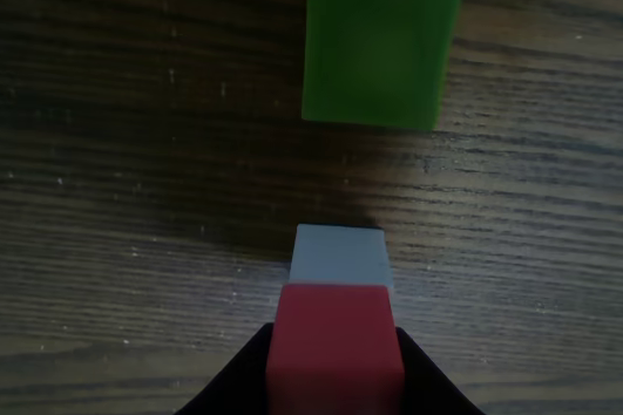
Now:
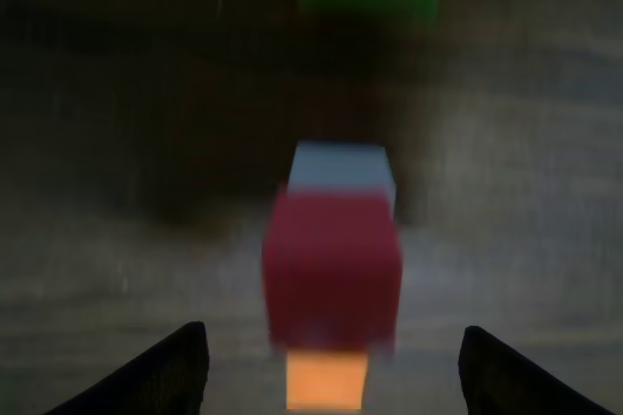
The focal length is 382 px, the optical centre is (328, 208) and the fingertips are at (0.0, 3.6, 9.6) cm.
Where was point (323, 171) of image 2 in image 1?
[324, 259]
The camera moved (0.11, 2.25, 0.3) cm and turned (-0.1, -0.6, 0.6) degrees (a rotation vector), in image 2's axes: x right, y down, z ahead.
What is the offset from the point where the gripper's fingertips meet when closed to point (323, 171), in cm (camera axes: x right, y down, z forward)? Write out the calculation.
Match in image 1: (324, 259)
Lens distortion: small
With the camera's turn undone = (324, 259) rotated by (0.1, 0.6, -0.6) degrees = (329, 258)
Shift in y = 258 - 171 = 87 px
Pixels from centre = 258 - 208 = 50 px
Depth = (focal length * move down - pixels from centre * move ahead) / shift = (382 * 2.25 - 50 * 0.3) / 87 = (859.5 - 15) / 87 = 844.5 / 87 = 9.7 cm
Right of the camera = (x - centre x) * depth / focal length = (323 - 328) * 9.7 / 382 = -0.1 cm
Down from the camera = (y - centre y) * depth / focal length = (171 - 208) * 9.7 / 382 = -0.9 cm
From the fingertips = (right, down, depth) - fingertips = (-0.1, -0.9, 9.7) - (0.0, 3.6, 9.6) = (-0.1, -4.5, 0.1) cm
Would closing now pinch that exact spot? no
